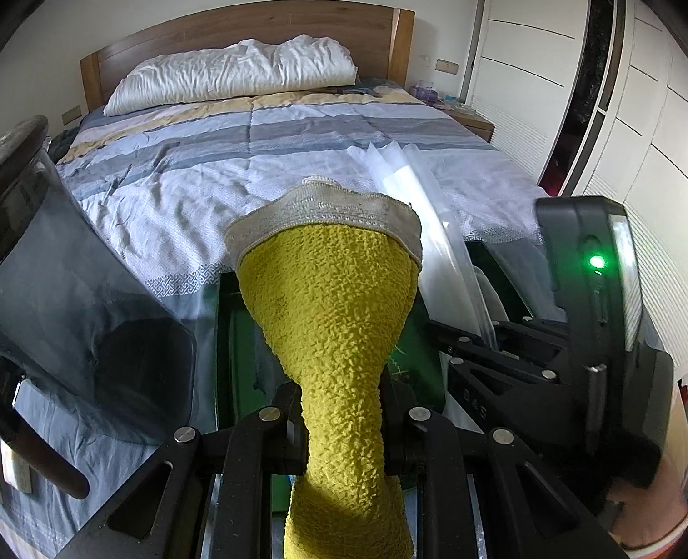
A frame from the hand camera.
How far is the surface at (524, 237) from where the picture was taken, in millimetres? 377mm
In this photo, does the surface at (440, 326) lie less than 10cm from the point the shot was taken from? no
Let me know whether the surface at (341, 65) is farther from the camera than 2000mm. no
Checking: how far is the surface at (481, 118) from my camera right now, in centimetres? 132.0cm
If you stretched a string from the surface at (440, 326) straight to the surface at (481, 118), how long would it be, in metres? 1.669m
